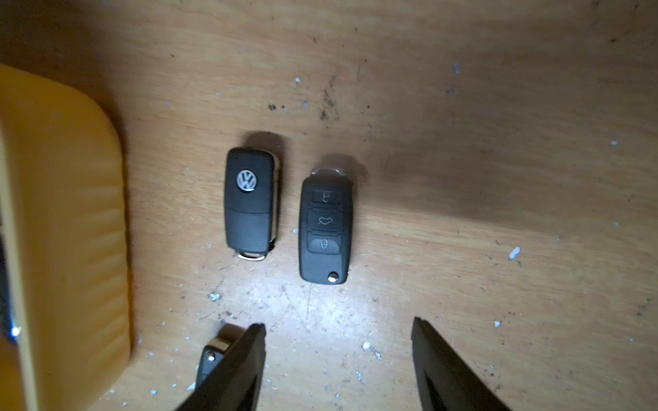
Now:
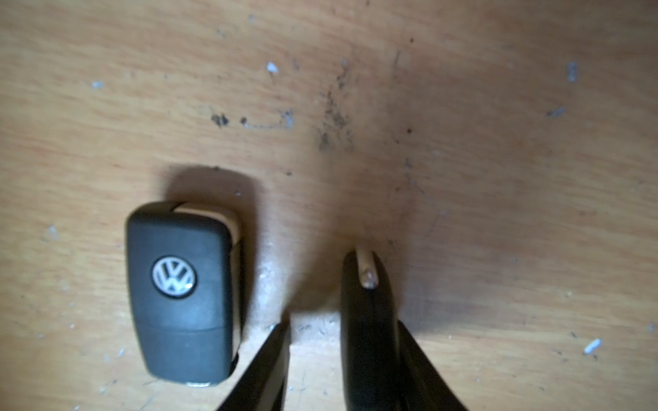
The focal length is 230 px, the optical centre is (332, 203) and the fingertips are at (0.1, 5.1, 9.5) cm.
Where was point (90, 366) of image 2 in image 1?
[192, 255]
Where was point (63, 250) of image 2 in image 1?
[190, 181]
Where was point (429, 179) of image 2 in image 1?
[382, 133]
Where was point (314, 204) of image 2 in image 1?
[318, 151]
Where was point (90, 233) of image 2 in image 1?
[204, 170]
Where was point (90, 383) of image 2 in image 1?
[190, 267]
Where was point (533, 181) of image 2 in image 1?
[445, 131]
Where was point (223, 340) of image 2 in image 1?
[267, 221]
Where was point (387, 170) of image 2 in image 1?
[357, 129]
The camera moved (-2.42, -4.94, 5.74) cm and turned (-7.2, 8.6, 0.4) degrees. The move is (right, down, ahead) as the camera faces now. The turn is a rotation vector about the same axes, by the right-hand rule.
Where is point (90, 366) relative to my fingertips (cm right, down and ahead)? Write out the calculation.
Match in image 1: (192, 255)
Lens distortion: small
Without the rotation = (192, 255) rotated by (7.2, -8.6, -0.4) degrees = (144, 231)
Parallax in y = 231 − 366 = -135 px
Pixels from centre = 231 − 203 = 28 px
Depth = (focal length × move down − pixels from centre × move ahead) / parallax = (230 × (-4.94) − 28 × 5.74) / (-135) = (-1136.2 − 160.72) / (-135) = -1296.92 / (-135) = 9.6 cm
Right of the camera ≈ -10.2 cm
Down from the camera ≈ 6.4 cm
From the fingertips = (right, down, depth) − fingertips = (-10.2, 6.4, 9.6) − (0.1, 5.1, 9.5) = (-10.3, 1.3, 0.1) cm
Between the fingers? no
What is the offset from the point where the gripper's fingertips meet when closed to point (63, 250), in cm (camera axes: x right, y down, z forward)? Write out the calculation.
Match in image 1: (190, 181)
Lens distortion: small
Without the rotation = (190, 181) rotated by (7.2, -8.6, -0.4) degrees = (133, 148)
Parallax in y = 148 − 250 = -102 px
Pixels from centre = 148 − 203 = -55 px
Depth = (focal length × move down − pixels from centre × move ahead) / parallax = (230 × (-4.94) − (-55) × 5.74) / (-102) = (-1136.2 − (-315.7)) / (-102) = -820.5 / (-102) = 8.0 cm
Right of the camera = (x − centre x) × depth / focal length = (63 − 332) × 8.0 / 230 = -9.4 cm
Down from the camera = (y − centre y) × depth / focal length = (250 − 203) × 8.0 / 230 = 1.6 cm
From the fingertips = (right, down, depth) − fingertips = (-9.4, 1.6, 8.0) − (0.1, 5.1, 9.5) = (-9.5, -3.5, -1.5) cm
Between the fingers? no
